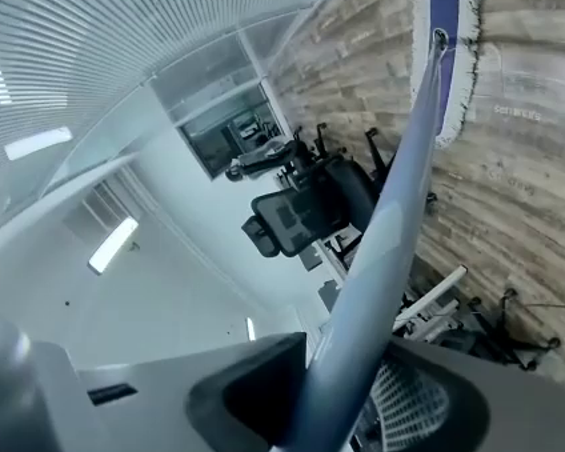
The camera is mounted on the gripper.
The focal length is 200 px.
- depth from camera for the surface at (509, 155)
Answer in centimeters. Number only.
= 43.6
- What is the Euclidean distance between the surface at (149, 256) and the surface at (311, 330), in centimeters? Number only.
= 392.6
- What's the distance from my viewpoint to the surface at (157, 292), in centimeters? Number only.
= 330.4
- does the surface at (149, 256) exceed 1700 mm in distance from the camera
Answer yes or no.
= yes
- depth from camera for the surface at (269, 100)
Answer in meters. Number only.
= 3.748
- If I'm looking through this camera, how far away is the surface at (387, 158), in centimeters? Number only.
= 133.5
